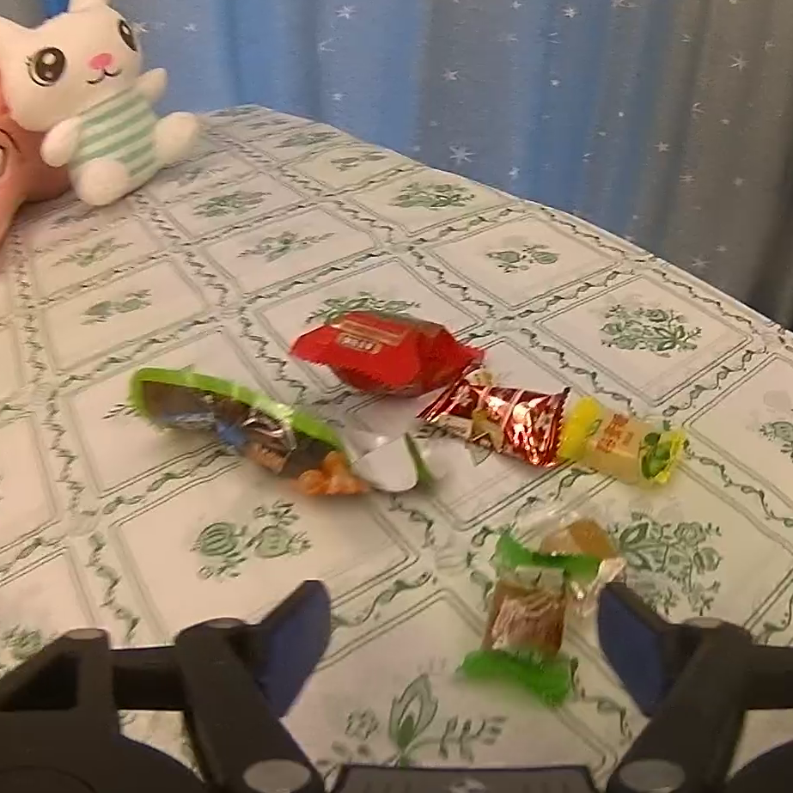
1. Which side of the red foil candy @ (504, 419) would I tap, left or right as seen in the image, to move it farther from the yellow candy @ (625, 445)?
right
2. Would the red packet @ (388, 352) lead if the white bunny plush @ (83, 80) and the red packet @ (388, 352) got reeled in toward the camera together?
yes
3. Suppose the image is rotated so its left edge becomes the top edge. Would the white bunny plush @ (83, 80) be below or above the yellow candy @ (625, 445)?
above
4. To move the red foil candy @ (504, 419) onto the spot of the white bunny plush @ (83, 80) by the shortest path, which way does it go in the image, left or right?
left
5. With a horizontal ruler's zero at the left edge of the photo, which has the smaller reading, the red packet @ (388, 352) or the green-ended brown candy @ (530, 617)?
the red packet
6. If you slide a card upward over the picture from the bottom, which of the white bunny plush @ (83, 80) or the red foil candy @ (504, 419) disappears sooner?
the red foil candy
